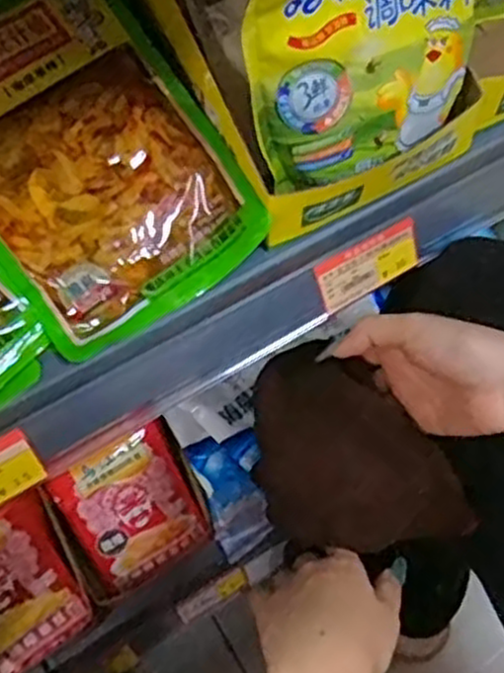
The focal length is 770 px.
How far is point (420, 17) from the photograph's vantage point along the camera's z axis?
375 mm

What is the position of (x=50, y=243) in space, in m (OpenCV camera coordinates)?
(-0.106, -0.050, 0.410)

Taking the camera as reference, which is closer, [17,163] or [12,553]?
[17,163]

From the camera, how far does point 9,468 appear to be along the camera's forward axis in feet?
1.348

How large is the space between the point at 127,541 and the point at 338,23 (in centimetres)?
48.6

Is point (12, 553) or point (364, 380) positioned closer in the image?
point (364, 380)

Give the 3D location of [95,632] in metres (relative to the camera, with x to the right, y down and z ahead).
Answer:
(-0.135, 0.257, 0.693)

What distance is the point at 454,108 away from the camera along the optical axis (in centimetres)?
42.5

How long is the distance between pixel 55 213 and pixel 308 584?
23.7 centimetres

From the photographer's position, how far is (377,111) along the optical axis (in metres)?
0.394

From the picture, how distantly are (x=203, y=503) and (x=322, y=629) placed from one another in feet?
1.151

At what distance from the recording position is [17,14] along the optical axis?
0.416m

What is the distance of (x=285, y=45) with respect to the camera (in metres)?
0.357

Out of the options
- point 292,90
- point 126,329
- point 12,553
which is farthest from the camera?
point 12,553

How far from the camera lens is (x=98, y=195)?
414mm

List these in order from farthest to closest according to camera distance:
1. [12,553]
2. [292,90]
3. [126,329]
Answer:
[12,553]
[126,329]
[292,90]

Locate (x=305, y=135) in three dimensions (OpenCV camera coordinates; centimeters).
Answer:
(2.9, -10.6, 39.9)

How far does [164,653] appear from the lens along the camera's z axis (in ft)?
2.316

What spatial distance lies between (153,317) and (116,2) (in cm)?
18.0

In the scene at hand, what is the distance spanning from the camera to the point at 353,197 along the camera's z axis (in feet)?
1.385

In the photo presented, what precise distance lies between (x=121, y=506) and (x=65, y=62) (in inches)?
15.71

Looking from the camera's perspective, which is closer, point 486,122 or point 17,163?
point 17,163

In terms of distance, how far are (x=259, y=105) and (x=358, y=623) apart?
0.260m
